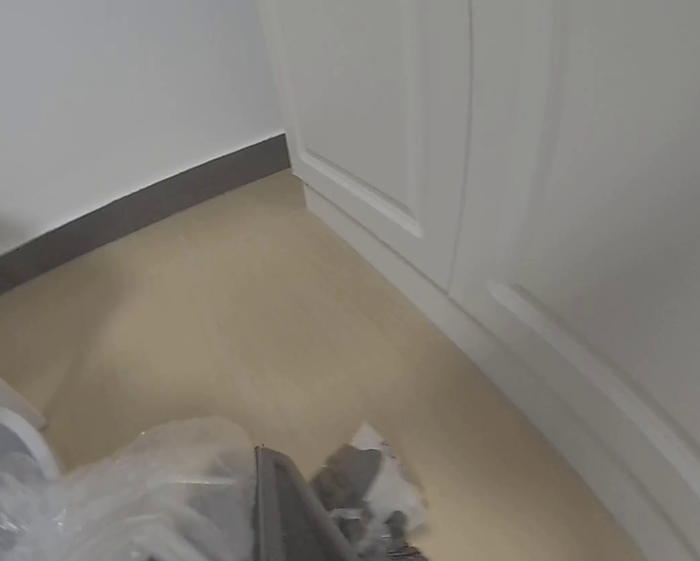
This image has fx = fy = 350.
In this picture, how far from the camera is the spot at pixel x=30, y=70? Use cm. Answer in JSON.
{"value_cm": 40.6}
Is the spot at pixel x=539, y=306 located more distant from the camera compared to the spot at pixel x=160, y=92? Answer in JSON.
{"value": false}
How far does the camera sit from the spot at pixel x=420, y=137? Use cm. Answer in JSON.
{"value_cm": 33.8}
Please tell me the depth of the spot at pixel x=253, y=176 as seen from the camera. Use cm. Answer in JSON.
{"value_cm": 82.9}
